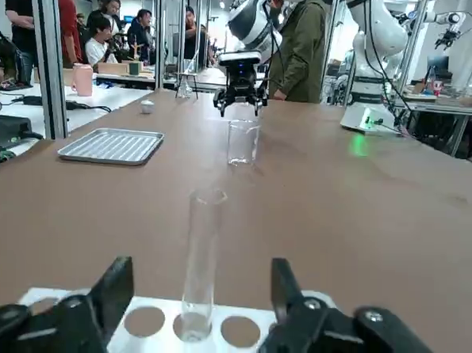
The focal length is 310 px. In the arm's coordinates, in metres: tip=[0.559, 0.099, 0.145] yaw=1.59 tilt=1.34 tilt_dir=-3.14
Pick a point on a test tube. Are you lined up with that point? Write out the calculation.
Test tube: at (208, 202)
Going straight down, the gripper lands at: (199, 336)
Offset right in the picture ≈ 0.000 m
Offset up in the picture ≈ 0.010 m
Picture right, in the arm's axes = (cos(yaw), sin(yaw)) = (cos(1.59), sin(1.59)) = (-0.019, 1.000)
Picture up, in the arm's axes = (-sin(yaw), cos(yaw)) = (-1.000, -0.019)
Move = offset right * picture right + offset up * picture up = 0.000 * (-0.019, 1.000) + 0.010 * (-1.000, -0.019) = (-0.010, 0.000) m
Target = tip + move = (0.559, 0.099) + (-0.010, 0.000) = (0.549, 0.099) m
Distance to move = sqrt((-0.010)^2 + 0.000^2) = 0.010 m
Lined up (within 0.02 m)? 0.010 < 0.02, so yes
